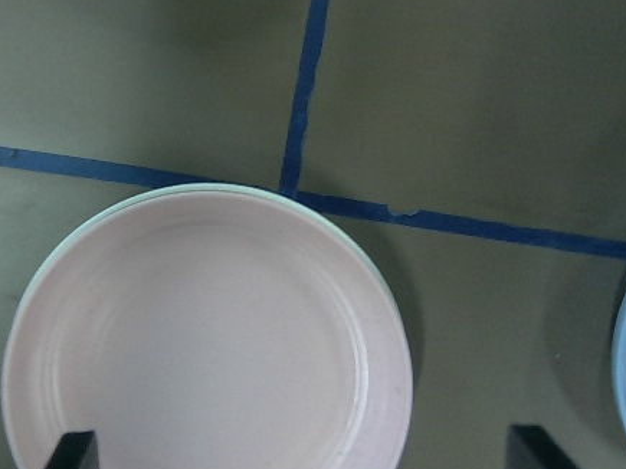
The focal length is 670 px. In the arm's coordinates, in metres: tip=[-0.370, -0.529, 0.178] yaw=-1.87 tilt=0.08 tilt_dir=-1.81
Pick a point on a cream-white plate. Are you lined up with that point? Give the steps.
Cream-white plate: pixel (207, 325)
Spot straight below the gripper: (242, 277)
Error right in the picture: about -0.018 m
Error up in the picture: about -0.026 m
Picture right, in the arm's axes = (cos(yaw), sin(yaw)) = (cos(-1.87), sin(-1.87)) = (-0.295, -0.956)
Picture up, in the arm's axes = (-sin(yaw), cos(yaw)) = (0.956, -0.295)
Move = error right * picture right + error up * picture up = -0.018 * (-0.295, -0.956) + (-0.026) * (0.956, -0.295) = (-0.020, 0.025) m
Target = tip + move = (-0.370, -0.529) + (-0.020, 0.025) = (-0.390, -0.504) m
Distance to move = sqrt((-0.020)^2 + 0.025^2) = 0.032 m
Lined up (within 0.02 m)? 0.032 >= 0.02, so no
